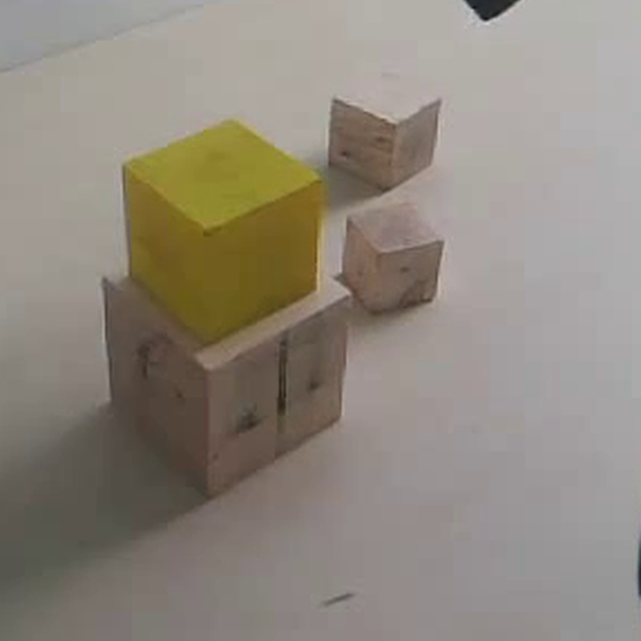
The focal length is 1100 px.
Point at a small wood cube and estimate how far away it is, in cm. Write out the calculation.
Location: (389, 244)
Endpoints: (393, 206), (393, 309)
Size in pixels = 309 - 206 = 103 px
True size ≈ 5.5 cm
Distance = focal length · true size / size in pixels = 1100 · 5.5 / 103 = 58.7 cm
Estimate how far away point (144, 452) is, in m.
0.505
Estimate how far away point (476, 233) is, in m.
0.644
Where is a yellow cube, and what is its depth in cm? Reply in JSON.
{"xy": [222, 208], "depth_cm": 42.7}
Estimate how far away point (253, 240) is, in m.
0.436
